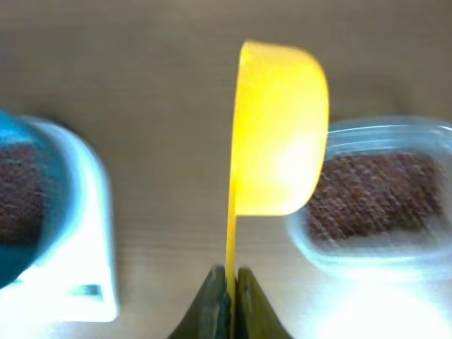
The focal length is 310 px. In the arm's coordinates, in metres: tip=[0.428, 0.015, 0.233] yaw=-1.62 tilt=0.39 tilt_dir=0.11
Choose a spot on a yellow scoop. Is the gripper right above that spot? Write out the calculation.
Yellow scoop: at (282, 106)
Where the gripper would land: (249, 192)
Offset right in the picture ≈ 0.014 m
Offset up in the picture ≈ 0.055 m
Picture right, in the arm's axes = (cos(yaw), sin(yaw)) = (cos(-1.62), sin(-1.62)) = (-0.049, -0.999)
Picture up, in the arm's axes = (-sin(yaw), cos(yaw)) = (0.999, -0.049)
Move = offset right * picture right + offset up * picture up = 0.014 * (-0.049, -0.999) + 0.055 * (0.999, -0.049) = (0.054, -0.017) m
New position = tip + move = (0.428, 0.015) + (0.054, -0.017) = (0.482, -0.002) m
Length of the move = sqrt(0.054^2 + (-0.017)^2) = 0.057 m
Lined up (within 0.02 m)? 0.057 >= 0.02, so no
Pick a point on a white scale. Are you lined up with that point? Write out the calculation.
White scale: at (62, 291)
Where the gripper would land: (249, 192)
Offset right in the picture ≈ -0.209 m
Offset up in the picture ≈ -0.113 m
Picture right, in the arm's axes = (cos(yaw), sin(yaw)) = (cos(-1.62), sin(-1.62)) = (-0.049, -0.999)
Picture up, in the arm's axes = (-sin(yaw), cos(yaw)) = (0.999, -0.049)
Move = offset right * picture right + offset up * picture up = -0.209 * (-0.049, -0.999) + (-0.113) * (0.999, -0.049) = (-0.103, 0.214) m
New position = tip + move = (0.428, 0.015) + (-0.103, 0.214) = (0.325, 0.229) m
Length of the move = sqrt((-0.103)^2 + 0.214^2) = 0.237 m
Lined up (within 0.02 m)? 0.237 >= 0.02, so no
